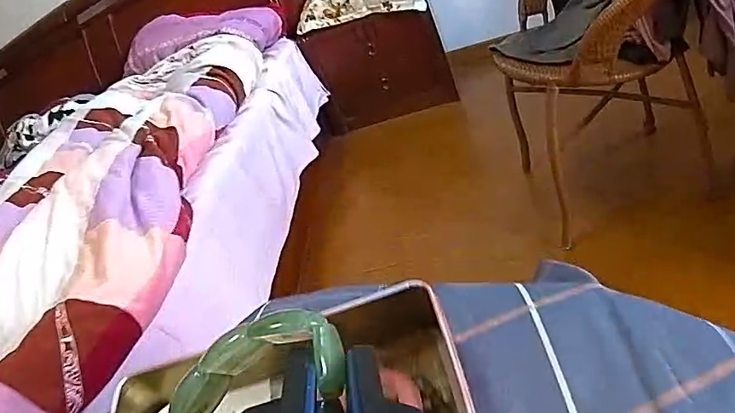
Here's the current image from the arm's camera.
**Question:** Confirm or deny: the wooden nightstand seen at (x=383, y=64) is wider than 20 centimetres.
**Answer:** yes

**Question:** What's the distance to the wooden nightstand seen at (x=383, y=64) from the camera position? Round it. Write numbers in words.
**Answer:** one hundred ninety-two centimetres

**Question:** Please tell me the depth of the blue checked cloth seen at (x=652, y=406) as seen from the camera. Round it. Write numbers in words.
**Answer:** twenty centimetres

